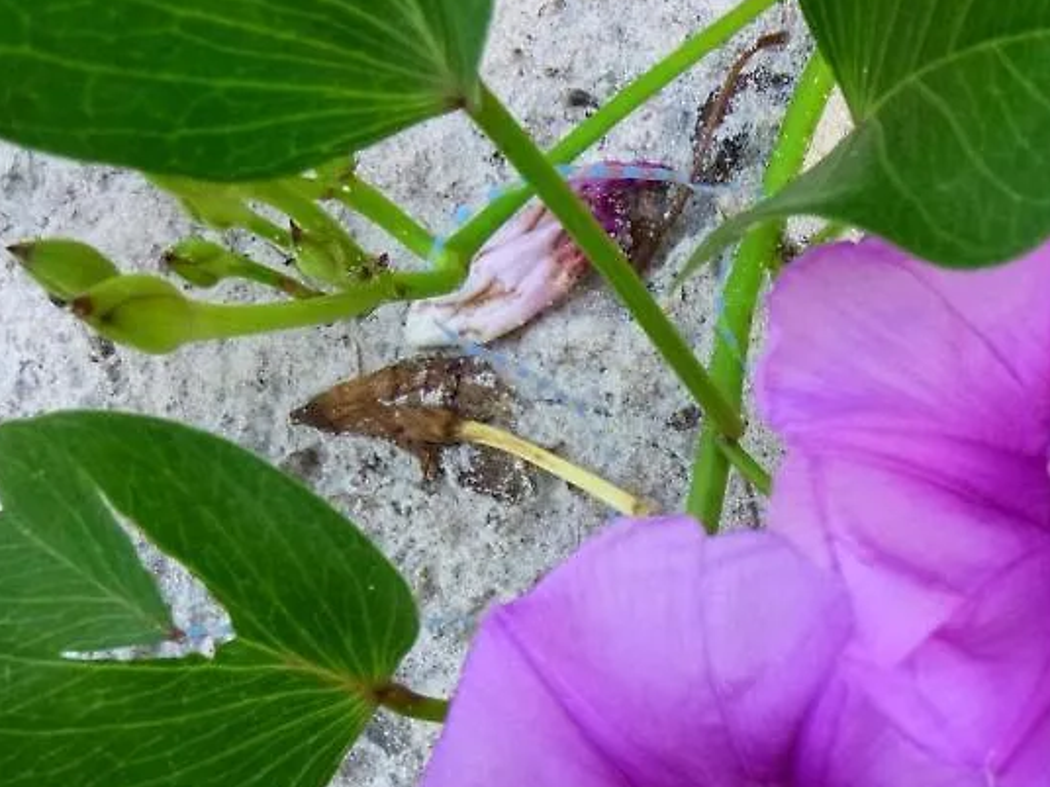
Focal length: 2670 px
how wide the withered bud @ (545, 257) is? Measure in centimetres.

1.0 centimetres

Estimate the distance between the camera and the green stem @ (749, 290). Measure in centimetres.

24.8 centimetres

Please report the distance between the lens and the green leaf @ (151, 717). Measure in centimetres.

21.6 centimetres

